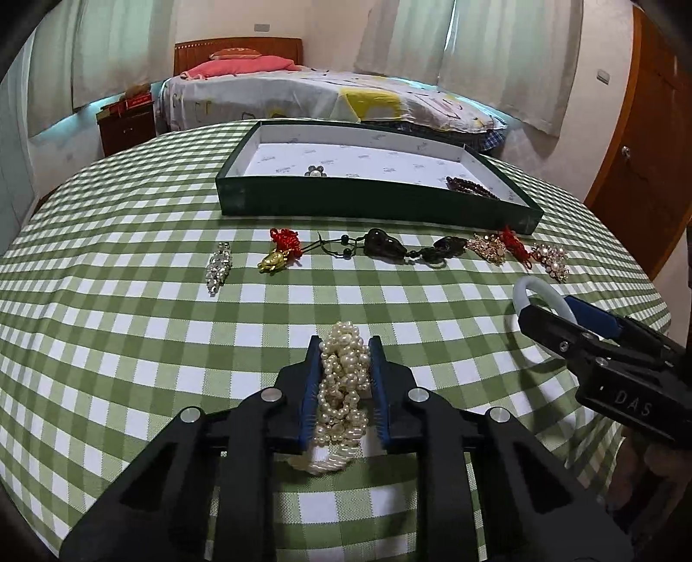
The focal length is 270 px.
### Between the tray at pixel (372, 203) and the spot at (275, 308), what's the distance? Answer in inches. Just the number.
4.7

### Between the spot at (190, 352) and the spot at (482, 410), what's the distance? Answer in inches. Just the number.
6.1

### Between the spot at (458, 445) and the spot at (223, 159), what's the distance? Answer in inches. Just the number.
14.1

